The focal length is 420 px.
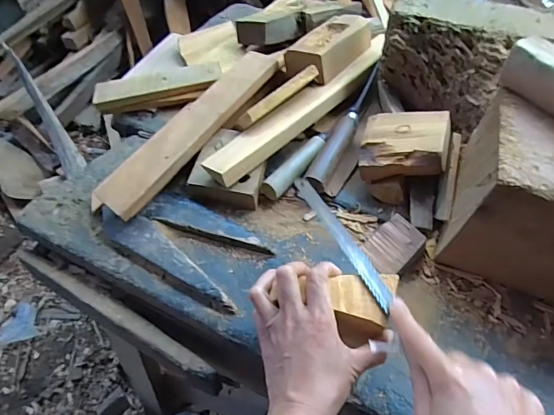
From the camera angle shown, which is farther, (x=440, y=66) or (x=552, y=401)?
(x=440, y=66)

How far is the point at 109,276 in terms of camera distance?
51.8 centimetres

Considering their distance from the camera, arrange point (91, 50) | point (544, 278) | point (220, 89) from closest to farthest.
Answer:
point (544, 278)
point (220, 89)
point (91, 50)

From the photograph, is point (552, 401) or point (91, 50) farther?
point (91, 50)

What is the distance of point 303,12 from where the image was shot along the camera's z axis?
709 millimetres

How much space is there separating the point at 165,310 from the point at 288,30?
0.497 metres

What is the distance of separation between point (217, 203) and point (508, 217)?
1.126 ft

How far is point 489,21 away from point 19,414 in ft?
4.107

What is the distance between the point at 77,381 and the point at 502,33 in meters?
1.161

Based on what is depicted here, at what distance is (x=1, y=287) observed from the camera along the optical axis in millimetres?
1208

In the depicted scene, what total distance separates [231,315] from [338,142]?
0.266m

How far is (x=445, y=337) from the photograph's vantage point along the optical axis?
440 millimetres

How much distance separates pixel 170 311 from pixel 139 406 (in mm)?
682

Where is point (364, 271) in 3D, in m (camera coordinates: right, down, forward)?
(0.084, 0.061, 0.394)

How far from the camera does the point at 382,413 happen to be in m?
0.398

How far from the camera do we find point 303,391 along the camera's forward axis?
33.0cm

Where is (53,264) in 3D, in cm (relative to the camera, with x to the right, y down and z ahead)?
(-29.1, 7.4, 56.4)

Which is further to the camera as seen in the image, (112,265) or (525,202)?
(112,265)

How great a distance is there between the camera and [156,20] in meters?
1.538

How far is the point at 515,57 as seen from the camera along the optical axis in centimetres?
40.3

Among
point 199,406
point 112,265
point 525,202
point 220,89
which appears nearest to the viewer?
point 525,202

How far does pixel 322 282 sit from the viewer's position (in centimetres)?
36.5

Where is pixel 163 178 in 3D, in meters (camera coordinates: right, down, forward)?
(-0.143, -0.037, 0.539)
